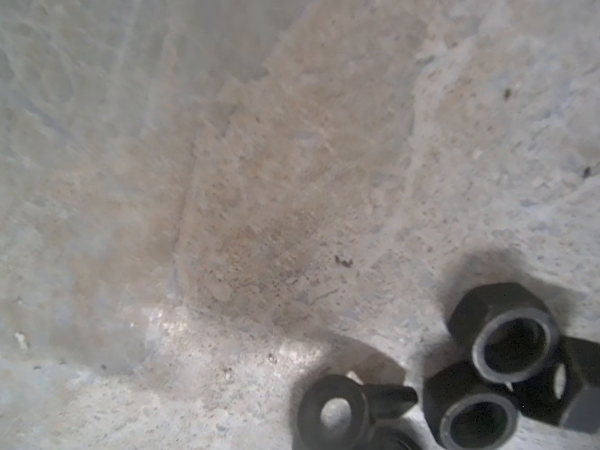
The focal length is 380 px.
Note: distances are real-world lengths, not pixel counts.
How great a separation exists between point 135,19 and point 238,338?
0.239 ft

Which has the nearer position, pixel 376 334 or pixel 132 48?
pixel 132 48

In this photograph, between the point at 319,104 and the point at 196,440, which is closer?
the point at 319,104

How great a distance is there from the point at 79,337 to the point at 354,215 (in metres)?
0.079

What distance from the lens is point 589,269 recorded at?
4.00 inches

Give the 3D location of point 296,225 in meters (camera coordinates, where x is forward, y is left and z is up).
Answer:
(0.094, 0.001, -0.001)

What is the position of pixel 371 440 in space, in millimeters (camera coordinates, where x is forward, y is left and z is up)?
(105, -20, -57)

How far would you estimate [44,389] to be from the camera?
0.101 meters

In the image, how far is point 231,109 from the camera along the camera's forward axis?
0.281 ft

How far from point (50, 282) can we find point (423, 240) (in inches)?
3.73

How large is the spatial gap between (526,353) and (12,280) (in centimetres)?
13.0

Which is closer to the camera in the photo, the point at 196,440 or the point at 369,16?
the point at 369,16

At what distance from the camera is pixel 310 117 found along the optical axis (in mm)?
87

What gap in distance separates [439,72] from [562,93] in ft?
0.089

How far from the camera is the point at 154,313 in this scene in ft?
0.319

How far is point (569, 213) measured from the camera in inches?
3.82

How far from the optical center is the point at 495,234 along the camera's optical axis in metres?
0.098

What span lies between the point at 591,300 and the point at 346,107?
80mm

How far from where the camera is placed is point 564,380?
92mm

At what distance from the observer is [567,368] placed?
0.300ft

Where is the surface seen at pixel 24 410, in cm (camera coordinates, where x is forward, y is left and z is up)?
(10.3, 8.2, -5.1)
